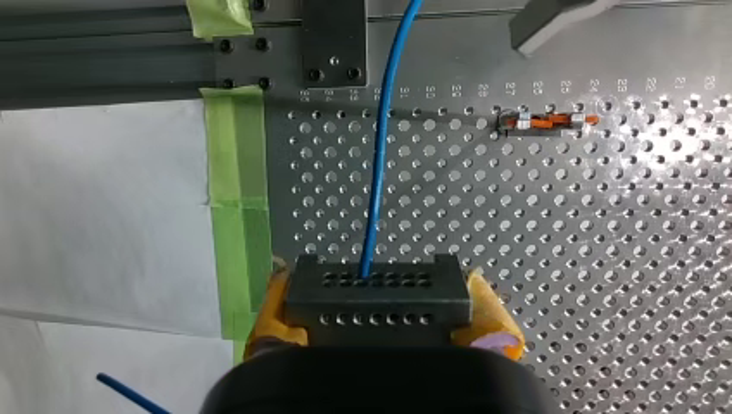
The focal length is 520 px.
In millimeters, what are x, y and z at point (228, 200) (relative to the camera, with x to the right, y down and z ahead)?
(-118, -17, 440)

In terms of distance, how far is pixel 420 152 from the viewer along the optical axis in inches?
16.22

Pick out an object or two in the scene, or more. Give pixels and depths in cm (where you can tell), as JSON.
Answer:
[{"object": "black connector block", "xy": [377, 285], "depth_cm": 12.5}, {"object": "blue cable", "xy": [377, 173]}]

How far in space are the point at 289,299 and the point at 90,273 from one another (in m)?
0.427

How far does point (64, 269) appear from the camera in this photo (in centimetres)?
48.0

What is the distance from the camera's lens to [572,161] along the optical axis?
401mm

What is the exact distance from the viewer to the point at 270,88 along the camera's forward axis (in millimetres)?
418

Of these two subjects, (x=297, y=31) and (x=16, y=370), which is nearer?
(x=297, y=31)

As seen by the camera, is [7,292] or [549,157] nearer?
[549,157]

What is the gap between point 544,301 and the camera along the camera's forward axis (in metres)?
0.420

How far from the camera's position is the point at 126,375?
489 millimetres

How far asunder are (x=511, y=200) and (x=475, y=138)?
57mm

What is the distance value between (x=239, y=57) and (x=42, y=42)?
0.583 ft

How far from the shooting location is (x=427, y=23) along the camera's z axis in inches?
15.53

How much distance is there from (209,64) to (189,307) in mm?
211

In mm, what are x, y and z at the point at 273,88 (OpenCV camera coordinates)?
(-76, -107, 418)

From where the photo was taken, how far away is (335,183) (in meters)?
0.425

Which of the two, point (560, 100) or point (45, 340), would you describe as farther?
point (45, 340)
